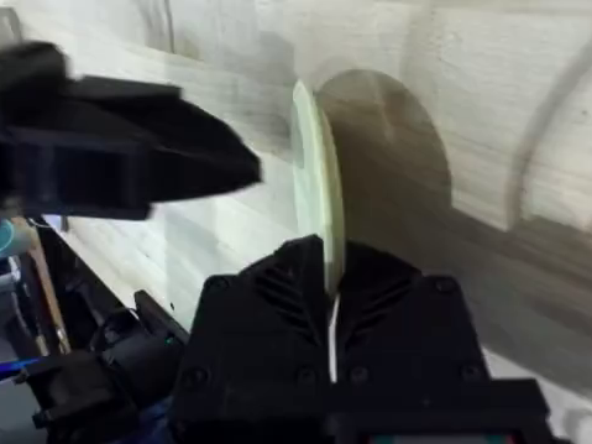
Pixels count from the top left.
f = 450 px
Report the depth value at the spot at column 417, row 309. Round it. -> Close to 5 inches.
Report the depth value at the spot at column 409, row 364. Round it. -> Close to 4 inches.
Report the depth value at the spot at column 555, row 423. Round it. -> Close to 7 inches.
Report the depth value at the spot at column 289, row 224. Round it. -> Close to 11 inches.
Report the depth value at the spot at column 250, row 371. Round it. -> Close to 5 inches.
